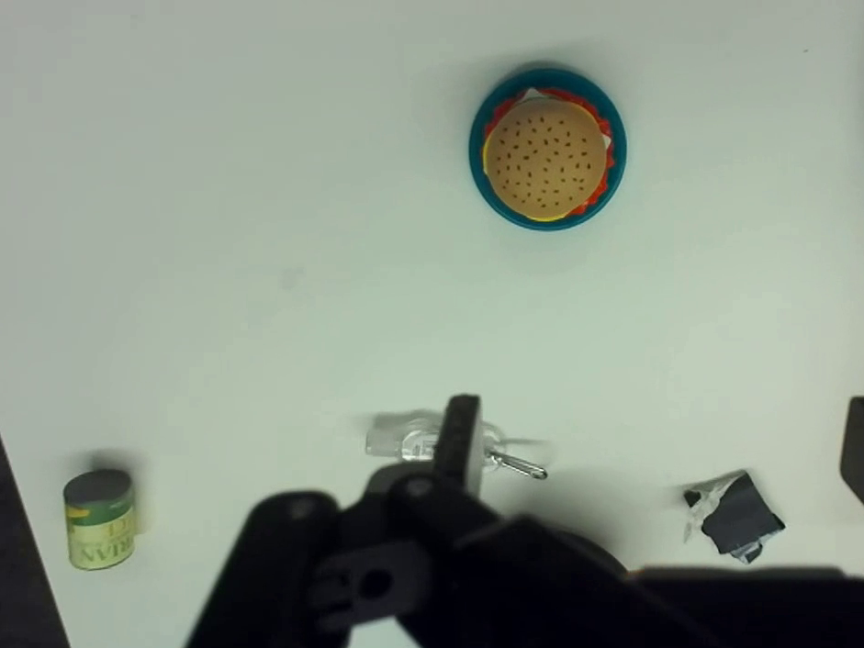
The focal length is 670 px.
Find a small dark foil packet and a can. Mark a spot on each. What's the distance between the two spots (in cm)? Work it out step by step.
Small dark foil packet: pixel (743, 518), depth ≈ 51.9 cm
Can: pixel (102, 520), depth ≈ 49.8 cm
Difference across the image ≈ 48.0 cm
Depth difference = 51.9 - 49.8 = 2.1 cm
Straight-line distance = √(difference across the image² + depth difference²) = √(48.0² + 2.1²) = 48.0 cm
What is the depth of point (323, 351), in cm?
48.8
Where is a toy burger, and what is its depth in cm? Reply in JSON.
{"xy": [545, 157], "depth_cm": 36.2}
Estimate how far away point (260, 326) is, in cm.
48.3
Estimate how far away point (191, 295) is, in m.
0.477
